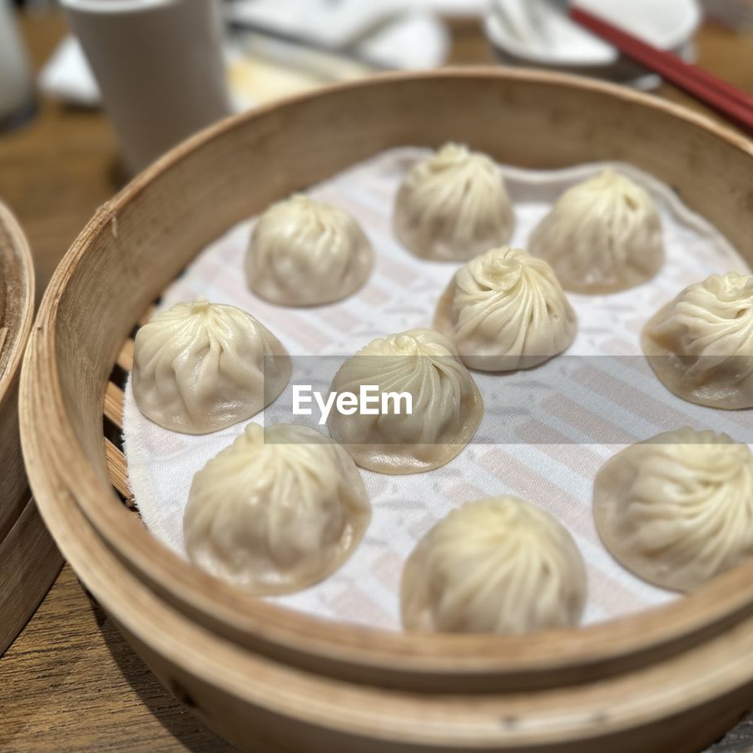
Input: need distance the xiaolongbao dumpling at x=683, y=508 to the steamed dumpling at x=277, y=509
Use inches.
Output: About 4.1in, straight-line.
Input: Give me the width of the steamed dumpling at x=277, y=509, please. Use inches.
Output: Approximately 1.9in.
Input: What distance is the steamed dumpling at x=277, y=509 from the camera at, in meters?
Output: It's roughly 0.235m from the lens.
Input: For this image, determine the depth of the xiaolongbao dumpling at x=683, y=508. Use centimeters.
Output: Approximately 23.6cm.
